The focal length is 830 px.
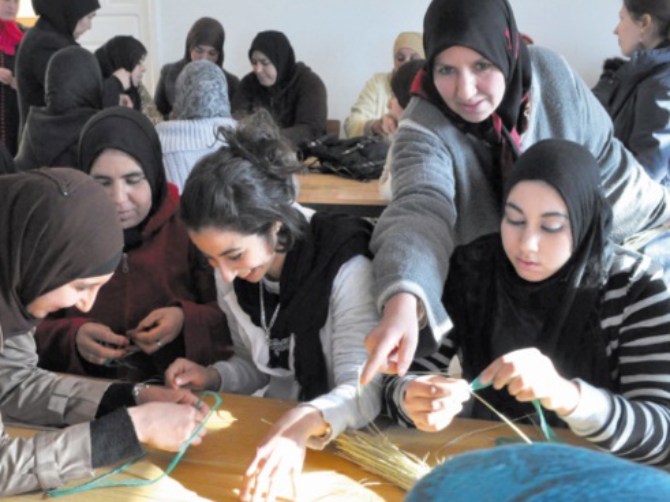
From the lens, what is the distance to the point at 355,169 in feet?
13.9

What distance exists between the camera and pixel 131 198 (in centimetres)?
246

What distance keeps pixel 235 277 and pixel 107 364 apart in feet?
1.63

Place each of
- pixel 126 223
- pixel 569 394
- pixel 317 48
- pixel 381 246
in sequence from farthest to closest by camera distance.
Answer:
pixel 317 48, pixel 126 223, pixel 381 246, pixel 569 394

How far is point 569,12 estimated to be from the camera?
252 inches

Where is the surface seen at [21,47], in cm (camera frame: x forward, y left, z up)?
(465, 177, 115)

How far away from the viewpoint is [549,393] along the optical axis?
148cm

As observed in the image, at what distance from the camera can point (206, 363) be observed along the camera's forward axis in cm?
225

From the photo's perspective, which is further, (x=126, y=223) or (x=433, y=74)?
(x=126, y=223)

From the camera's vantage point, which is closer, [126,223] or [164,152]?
[126,223]

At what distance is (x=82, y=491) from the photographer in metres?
1.55

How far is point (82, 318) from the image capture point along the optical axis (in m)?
2.32

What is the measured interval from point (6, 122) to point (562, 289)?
4.73 metres

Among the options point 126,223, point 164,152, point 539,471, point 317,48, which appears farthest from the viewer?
point 317,48

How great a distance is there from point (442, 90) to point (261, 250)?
573 millimetres

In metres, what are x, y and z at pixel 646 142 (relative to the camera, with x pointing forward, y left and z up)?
(3.12, -1.17, 0.41)

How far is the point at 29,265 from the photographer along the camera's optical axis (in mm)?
1591

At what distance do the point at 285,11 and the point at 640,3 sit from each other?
4038 millimetres

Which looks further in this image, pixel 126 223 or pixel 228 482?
pixel 126 223

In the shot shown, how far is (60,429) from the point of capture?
6.02ft

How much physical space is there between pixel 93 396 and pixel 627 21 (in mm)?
2838

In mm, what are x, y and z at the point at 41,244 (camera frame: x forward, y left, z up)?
(1574, 559, 12)

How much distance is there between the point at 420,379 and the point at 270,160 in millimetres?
660
